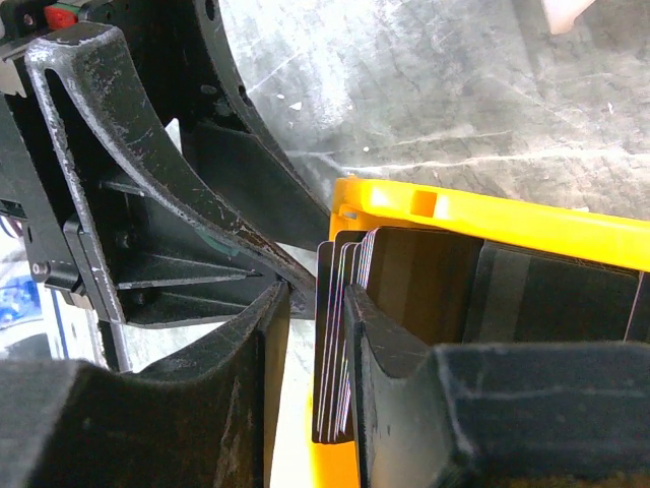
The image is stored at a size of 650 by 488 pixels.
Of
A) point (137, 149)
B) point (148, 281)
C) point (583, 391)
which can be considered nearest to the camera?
point (583, 391)

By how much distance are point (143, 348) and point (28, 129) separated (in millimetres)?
243

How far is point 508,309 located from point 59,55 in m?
0.162

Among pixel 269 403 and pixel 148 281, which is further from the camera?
pixel 148 281

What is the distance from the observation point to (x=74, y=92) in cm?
8.6

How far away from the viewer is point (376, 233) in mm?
133

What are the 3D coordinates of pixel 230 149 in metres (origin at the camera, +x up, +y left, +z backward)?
(0.037, 0.042, -0.163)

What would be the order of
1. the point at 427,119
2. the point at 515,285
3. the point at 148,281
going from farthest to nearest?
the point at 427,119, the point at 515,285, the point at 148,281

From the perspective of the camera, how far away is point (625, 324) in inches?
5.45

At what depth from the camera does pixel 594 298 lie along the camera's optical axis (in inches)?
5.59

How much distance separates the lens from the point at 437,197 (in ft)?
0.362

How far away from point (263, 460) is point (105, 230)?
8.3 cm

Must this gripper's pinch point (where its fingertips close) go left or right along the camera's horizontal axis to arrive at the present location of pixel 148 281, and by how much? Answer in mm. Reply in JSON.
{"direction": "left", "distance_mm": 60}

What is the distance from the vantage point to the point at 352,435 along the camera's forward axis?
157 millimetres

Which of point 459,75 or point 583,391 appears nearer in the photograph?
point 583,391

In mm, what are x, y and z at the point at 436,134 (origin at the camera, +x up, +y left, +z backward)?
(48, -47, -180)

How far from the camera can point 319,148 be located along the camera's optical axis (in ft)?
0.694

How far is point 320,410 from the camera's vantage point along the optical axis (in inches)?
6.05

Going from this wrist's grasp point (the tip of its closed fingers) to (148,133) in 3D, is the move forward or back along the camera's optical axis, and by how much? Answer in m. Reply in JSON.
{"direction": "back", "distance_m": 0.045}

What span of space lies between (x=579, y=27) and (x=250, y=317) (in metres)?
0.159

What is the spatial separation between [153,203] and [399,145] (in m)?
0.112

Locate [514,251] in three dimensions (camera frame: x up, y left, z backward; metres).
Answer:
(-0.004, -0.071, -0.155)

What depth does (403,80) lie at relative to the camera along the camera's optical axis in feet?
0.608

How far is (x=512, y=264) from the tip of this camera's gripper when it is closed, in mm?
74

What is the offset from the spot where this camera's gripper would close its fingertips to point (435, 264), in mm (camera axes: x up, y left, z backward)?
(8, -42, -1)

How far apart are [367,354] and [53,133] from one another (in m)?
0.091

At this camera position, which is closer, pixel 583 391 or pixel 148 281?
pixel 583 391
